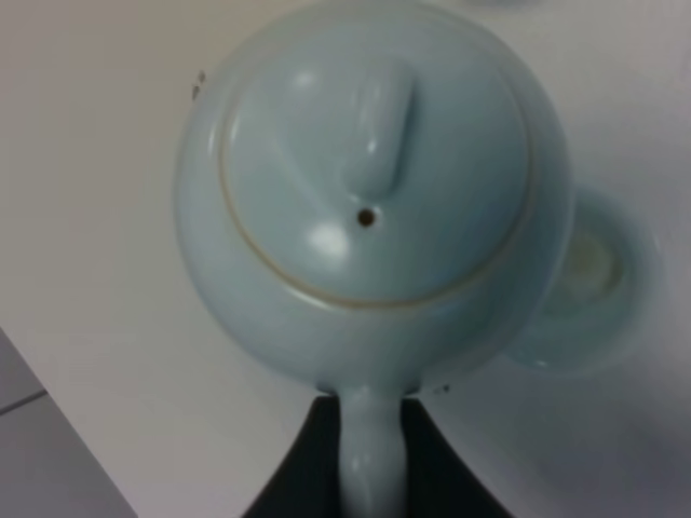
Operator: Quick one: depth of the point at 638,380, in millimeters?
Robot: 224 mm
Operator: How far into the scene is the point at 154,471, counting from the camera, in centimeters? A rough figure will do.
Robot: 35 cm
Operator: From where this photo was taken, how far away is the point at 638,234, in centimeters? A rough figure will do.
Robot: 22 cm
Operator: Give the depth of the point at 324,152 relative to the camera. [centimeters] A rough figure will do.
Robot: 8 cm
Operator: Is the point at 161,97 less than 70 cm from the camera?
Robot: yes
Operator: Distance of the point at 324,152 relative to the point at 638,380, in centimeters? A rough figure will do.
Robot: 18 cm
